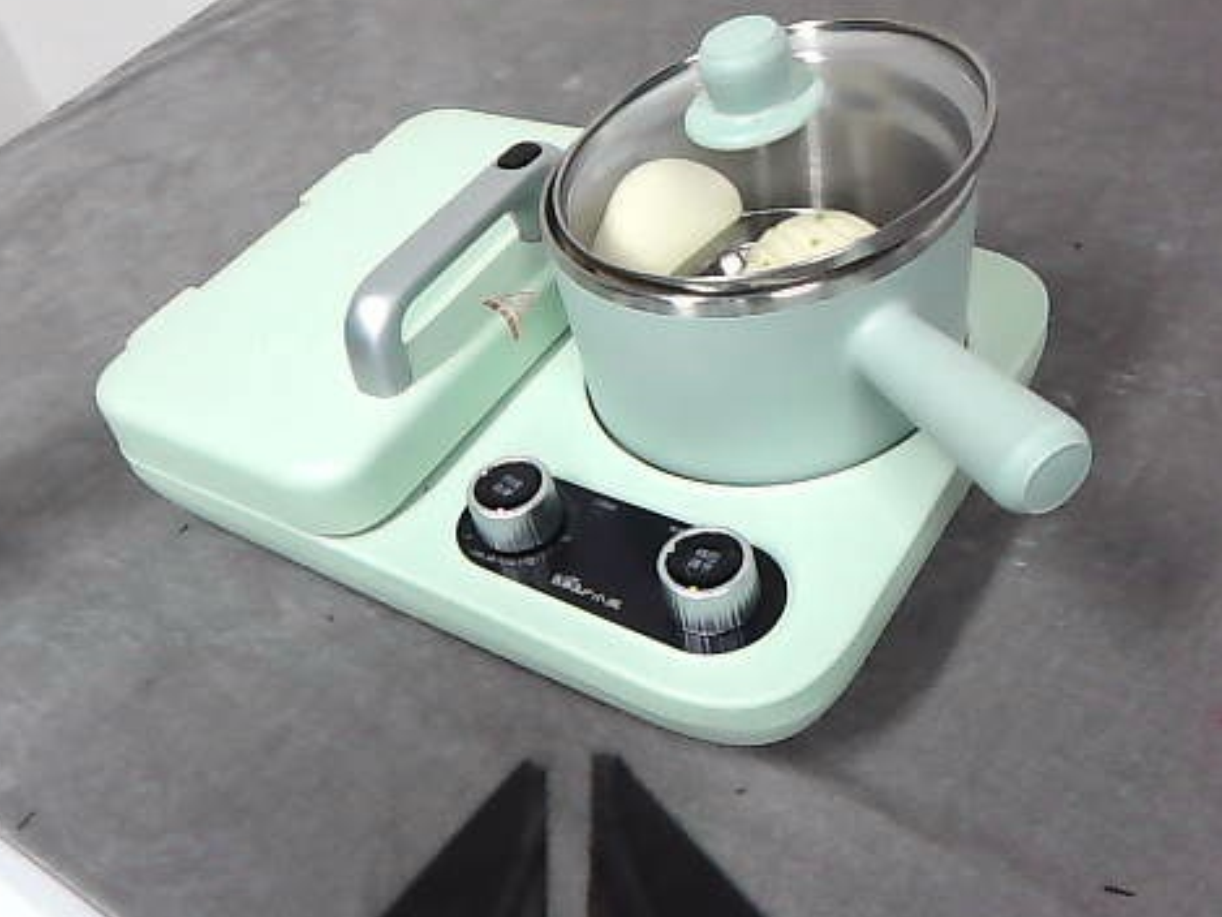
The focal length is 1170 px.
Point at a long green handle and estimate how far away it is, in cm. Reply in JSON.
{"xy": [1020, 444], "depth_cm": 33.7}
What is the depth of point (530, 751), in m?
0.443
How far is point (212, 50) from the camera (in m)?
0.972
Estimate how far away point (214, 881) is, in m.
0.435
